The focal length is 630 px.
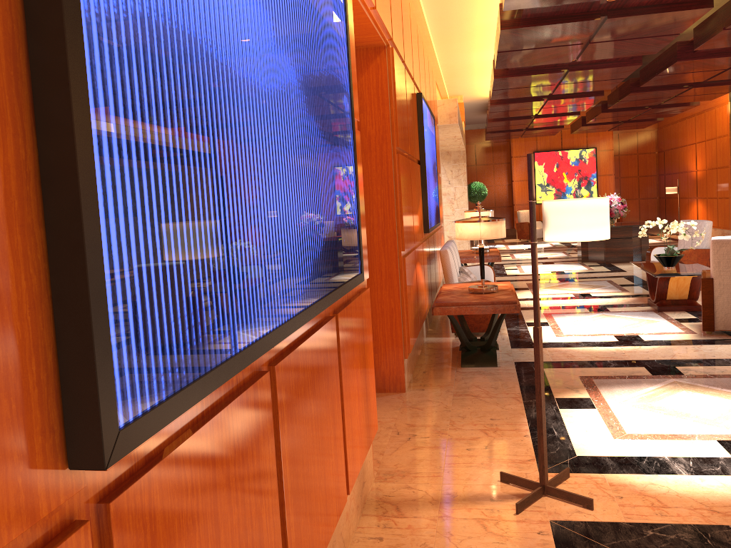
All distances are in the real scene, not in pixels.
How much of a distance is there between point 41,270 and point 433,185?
703cm

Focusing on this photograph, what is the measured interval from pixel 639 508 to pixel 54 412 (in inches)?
111

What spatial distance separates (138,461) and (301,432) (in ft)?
3.03

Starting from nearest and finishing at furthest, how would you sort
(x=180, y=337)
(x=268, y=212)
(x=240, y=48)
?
1. (x=180, y=337)
2. (x=240, y=48)
3. (x=268, y=212)

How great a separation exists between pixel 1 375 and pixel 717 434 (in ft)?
13.0

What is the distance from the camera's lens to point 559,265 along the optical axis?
502 inches

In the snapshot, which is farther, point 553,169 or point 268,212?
point 553,169

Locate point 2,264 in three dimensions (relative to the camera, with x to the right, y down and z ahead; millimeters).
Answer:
(-440, 19, 767)

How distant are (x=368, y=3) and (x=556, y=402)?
9.69 feet

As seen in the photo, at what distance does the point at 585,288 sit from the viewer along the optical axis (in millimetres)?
9564

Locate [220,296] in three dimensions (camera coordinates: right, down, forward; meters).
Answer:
(-0.29, 0.10, 1.27)

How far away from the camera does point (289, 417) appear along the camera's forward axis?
72.7 inches

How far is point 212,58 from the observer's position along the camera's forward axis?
1291 mm

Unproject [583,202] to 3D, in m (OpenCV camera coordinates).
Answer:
(0.98, -0.21, 2.83)

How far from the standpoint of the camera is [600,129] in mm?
18965

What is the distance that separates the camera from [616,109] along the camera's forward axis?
587 inches

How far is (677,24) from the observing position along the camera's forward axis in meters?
7.15

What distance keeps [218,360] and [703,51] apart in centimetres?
995

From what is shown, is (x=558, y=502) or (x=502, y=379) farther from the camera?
(x=502, y=379)

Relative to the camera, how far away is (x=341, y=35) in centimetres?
260

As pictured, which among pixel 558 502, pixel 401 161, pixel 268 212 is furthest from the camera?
pixel 401 161

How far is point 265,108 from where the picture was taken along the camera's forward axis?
5.28ft

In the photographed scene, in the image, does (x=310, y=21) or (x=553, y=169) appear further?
(x=553, y=169)
